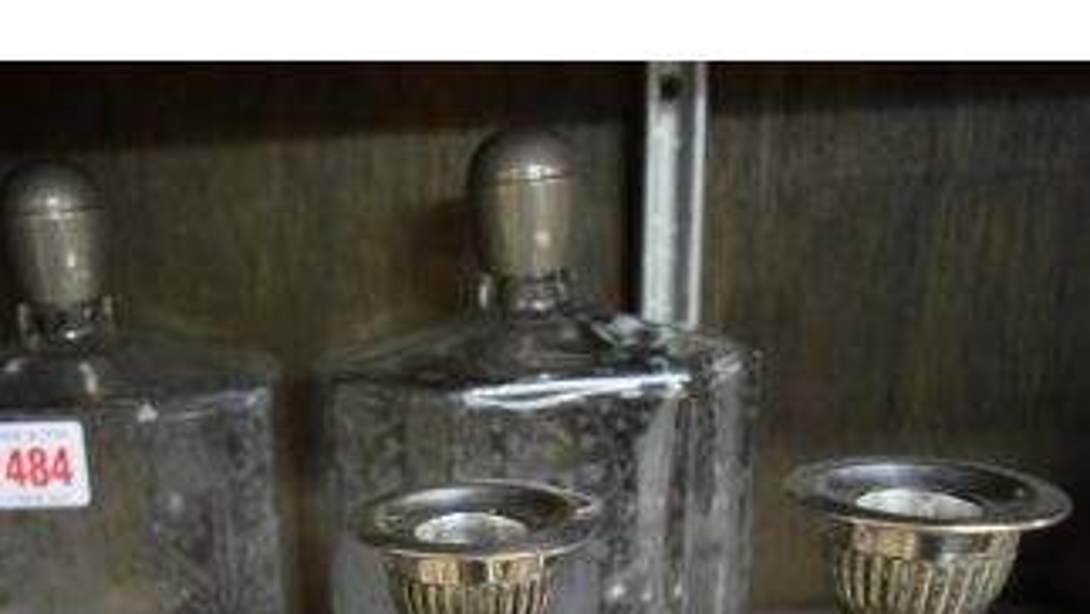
Estimate the physical length of the flask hinged cap seen at x=55, y=234 from the picture. Report lengths in inches. Number only.
1.7
Estimate the distance from the camera to the flask hinged cap seen at x=55, y=234. Report lengths in inches. Number only.
23.1
Roughly how long would you say the flask cap seen at x=524, y=200 is? Report lengths in inches. Number only.
1.7
How wide do my fingers need to spread to hold the flask cap seen at x=524, y=200? Report lengths in inches. Number only.
1.2
how wide the flask hinged cap seen at x=55, y=234 is? Report lengths in inches. Number only.
1.2
